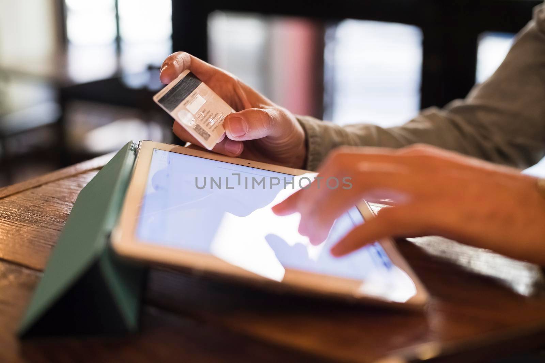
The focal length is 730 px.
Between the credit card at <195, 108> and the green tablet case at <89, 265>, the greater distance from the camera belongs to the credit card.
